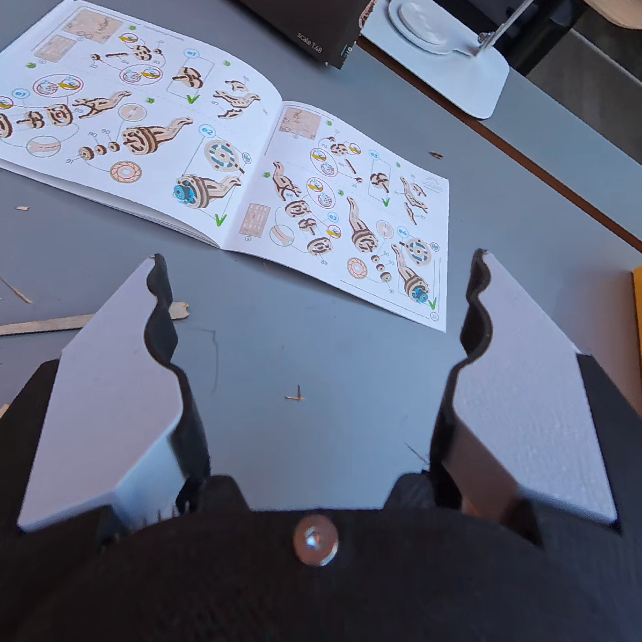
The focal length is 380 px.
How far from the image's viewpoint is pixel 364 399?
213 millimetres

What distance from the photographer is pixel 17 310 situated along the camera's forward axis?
0.544ft

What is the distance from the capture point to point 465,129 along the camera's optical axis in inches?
13.66

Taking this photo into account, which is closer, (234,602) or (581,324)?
(234,602)

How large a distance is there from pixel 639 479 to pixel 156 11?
35.9 cm

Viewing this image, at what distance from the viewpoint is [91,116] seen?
200mm

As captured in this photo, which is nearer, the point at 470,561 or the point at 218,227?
the point at 470,561

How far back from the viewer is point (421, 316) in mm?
247

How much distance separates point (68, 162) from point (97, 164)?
13mm

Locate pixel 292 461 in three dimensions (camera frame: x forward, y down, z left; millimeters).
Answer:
(188, 65, 13)

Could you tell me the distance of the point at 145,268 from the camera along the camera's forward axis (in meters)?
0.115

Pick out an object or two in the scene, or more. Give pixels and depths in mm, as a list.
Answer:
- open instruction booklet [184,149]: 209 mm

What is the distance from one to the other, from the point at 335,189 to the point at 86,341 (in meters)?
0.201

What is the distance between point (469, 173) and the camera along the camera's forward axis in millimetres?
323

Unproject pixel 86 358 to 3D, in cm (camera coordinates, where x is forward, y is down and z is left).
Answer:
(8.6, 0.8, 5.2)

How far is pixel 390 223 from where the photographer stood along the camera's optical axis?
0.866ft

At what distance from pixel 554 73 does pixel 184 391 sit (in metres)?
3.358

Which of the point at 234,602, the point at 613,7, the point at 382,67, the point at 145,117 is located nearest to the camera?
the point at 234,602
